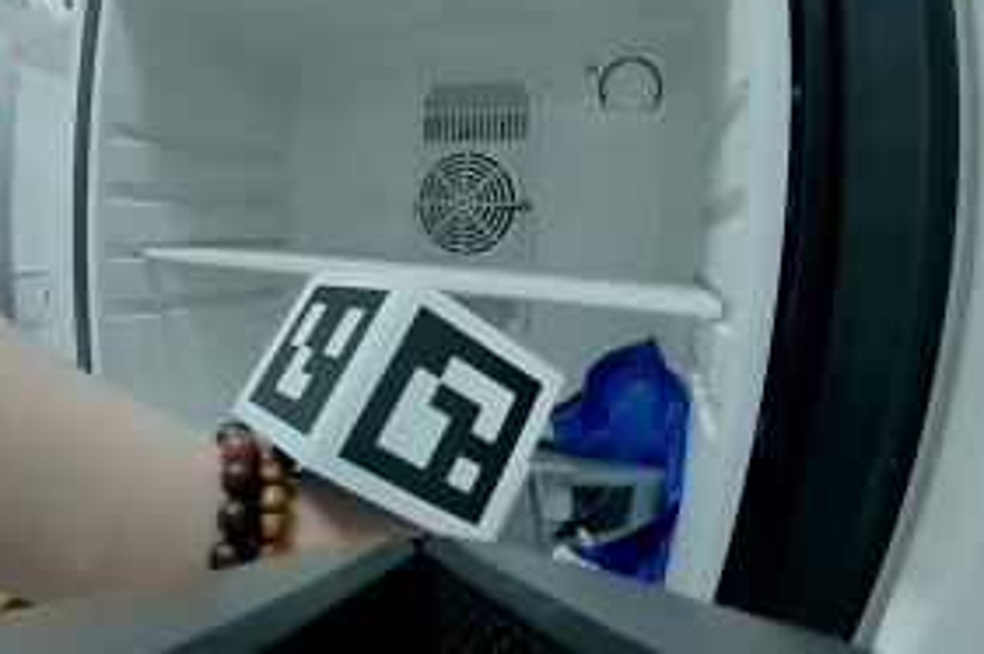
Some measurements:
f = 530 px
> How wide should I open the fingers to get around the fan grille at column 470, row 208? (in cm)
8.1
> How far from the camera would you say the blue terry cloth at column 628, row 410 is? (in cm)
26.8
